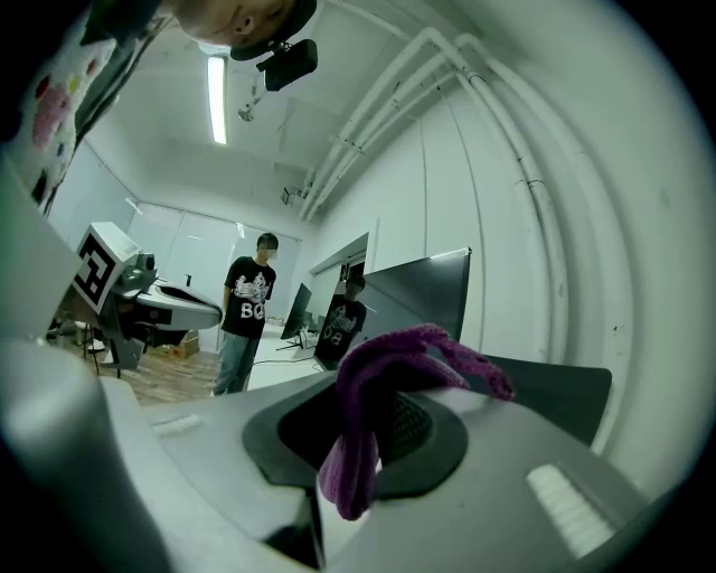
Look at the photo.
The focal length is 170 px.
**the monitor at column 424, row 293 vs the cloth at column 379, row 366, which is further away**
the monitor

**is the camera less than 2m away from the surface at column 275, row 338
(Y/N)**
Y

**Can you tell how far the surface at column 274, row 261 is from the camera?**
3.14m

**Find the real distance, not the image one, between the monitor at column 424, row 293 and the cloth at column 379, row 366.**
0.27m

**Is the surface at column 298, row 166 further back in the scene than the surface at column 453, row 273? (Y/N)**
Y

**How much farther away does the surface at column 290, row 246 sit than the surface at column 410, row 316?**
2.96m

